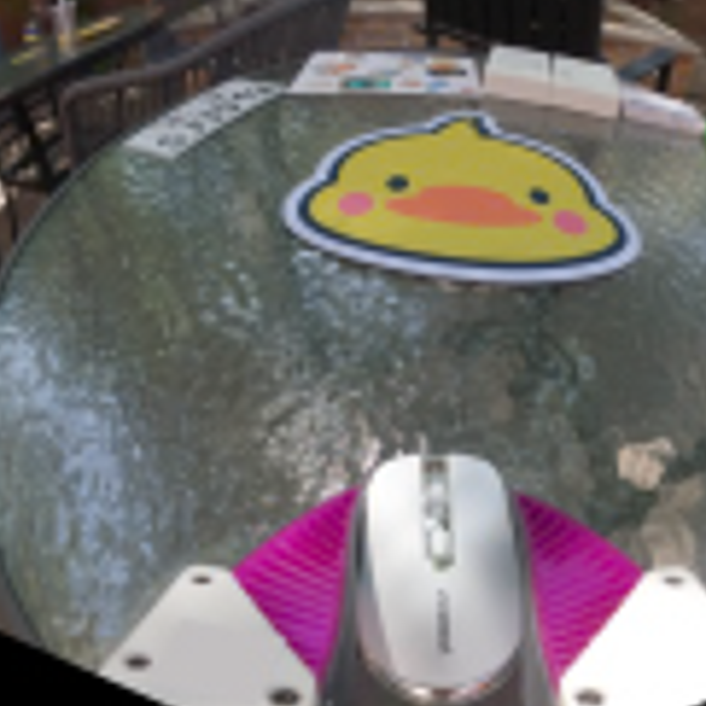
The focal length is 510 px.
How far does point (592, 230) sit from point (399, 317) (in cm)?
15.7

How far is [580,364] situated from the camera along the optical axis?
9.56 inches

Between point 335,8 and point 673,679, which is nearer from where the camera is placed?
point 673,679

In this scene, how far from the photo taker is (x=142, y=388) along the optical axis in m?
0.249

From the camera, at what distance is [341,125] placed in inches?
16.98

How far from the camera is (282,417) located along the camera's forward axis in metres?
0.235

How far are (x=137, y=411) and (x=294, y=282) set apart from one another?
0.117 m

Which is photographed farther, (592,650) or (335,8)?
(335,8)

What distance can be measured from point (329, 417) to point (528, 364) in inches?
4.00

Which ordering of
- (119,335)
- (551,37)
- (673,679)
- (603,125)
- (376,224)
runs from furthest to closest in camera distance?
(551,37) → (603,125) → (376,224) → (119,335) → (673,679)

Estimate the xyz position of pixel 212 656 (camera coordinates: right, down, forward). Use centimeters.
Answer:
(-2.8, 5.5, 7.8)

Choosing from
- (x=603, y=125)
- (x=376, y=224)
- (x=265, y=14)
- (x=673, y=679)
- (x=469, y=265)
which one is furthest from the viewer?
(x=265, y=14)

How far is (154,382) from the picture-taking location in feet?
0.827

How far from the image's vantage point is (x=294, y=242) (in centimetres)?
32.1

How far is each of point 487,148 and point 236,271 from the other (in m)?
0.236

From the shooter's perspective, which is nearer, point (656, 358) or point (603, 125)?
point (656, 358)

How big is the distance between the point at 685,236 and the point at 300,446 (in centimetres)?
30.6

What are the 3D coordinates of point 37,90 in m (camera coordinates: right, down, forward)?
(-0.676, -0.502, 0.783)

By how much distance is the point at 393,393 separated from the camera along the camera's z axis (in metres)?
0.240

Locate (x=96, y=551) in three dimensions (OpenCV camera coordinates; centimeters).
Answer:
(-11.6, 8.8, 19.1)

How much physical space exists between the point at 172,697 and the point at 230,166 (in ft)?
1.288

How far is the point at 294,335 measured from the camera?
10.54 inches

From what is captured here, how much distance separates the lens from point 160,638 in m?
0.081
